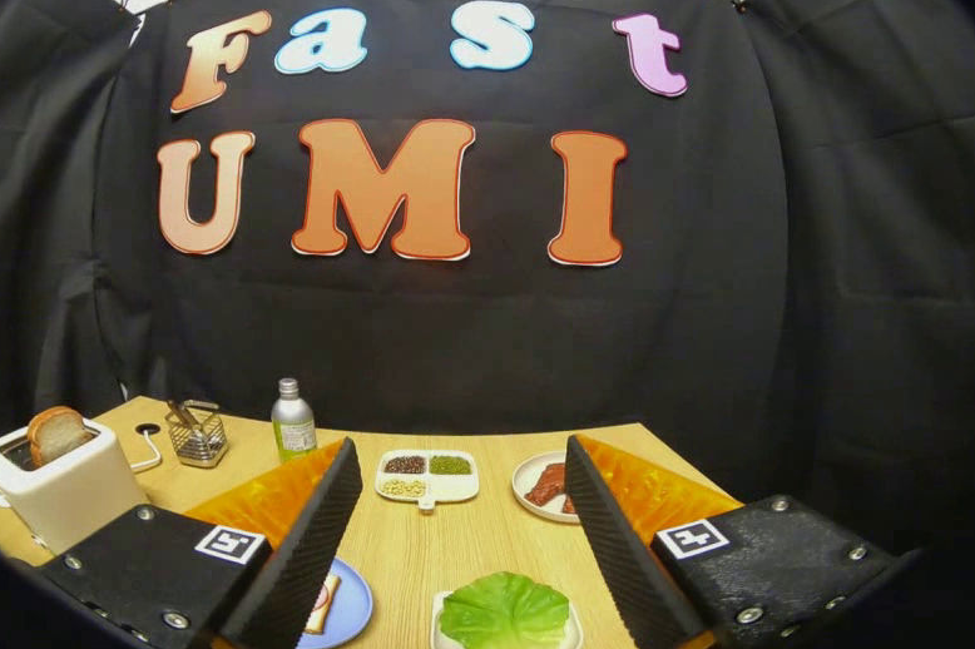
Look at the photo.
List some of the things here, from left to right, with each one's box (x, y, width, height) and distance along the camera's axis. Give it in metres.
orange letter: [157, 132, 97, 122]; 0.781 m
metal wire basket: [165, 400, 63, 69]; 0.514 m
orange letter: [172, 10, 100, 104]; 0.770 m
green bottle: [272, 378, 45, 84]; 0.513 m
blue letter: [274, 8, 93, 66]; 0.763 m
orange letter: [292, 119, 183, 142]; 0.777 m
white divided tray: [375, 449, 104, 63]; 0.536 m
blue letter: [450, 0, 85, 70]; 0.762 m
orange letter: [548, 132, 80, 135]; 0.790 m
purple letter: [613, 14, 74, 84]; 0.764 m

